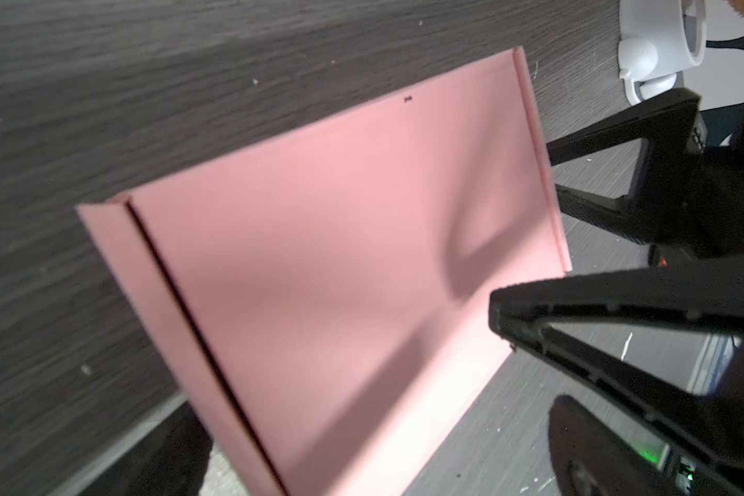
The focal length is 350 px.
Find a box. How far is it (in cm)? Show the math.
Location: (339, 268)
Opposite edges: (299, 128), (422, 467)
Apparent size = sqrt((422 - 299)**2 + (467 - 128)**2) = 361 px
Actual size ~ 10.3 cm
Distance from the camera = focal length * actual size / apparent size = 350 * 10.3 / 361 = 10.0 cm
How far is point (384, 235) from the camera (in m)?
0.100
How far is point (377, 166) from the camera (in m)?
0.098
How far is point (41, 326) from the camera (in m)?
0.089
